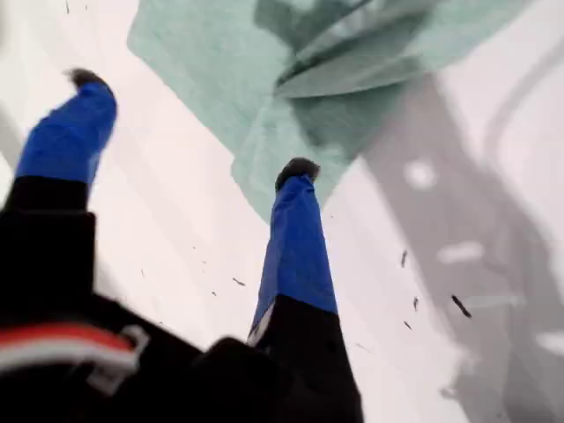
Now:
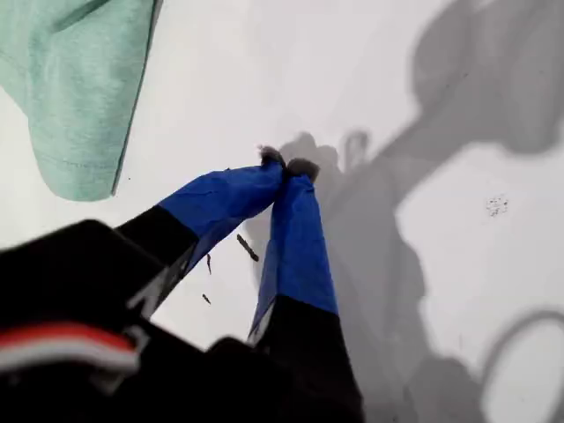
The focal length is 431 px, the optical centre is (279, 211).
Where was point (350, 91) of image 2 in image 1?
out of view
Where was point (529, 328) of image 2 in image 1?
out of view
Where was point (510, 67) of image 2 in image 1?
out of view
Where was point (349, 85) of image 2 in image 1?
out of view
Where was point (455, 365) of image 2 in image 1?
out of view
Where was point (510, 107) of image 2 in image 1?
out of view
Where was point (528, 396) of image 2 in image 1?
out of view
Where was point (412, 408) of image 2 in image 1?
out of view
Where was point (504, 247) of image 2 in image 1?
out of view
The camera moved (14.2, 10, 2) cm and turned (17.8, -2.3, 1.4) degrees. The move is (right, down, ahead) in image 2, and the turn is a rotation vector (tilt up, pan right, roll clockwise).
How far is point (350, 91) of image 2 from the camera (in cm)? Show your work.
In image 1: out of view, so can't triangulate
Depth by eye ~ 16.3 cm
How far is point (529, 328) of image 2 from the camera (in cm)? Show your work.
In image 1: out of view, so can't triangulate
Depth by eye ~ 14.7 cm
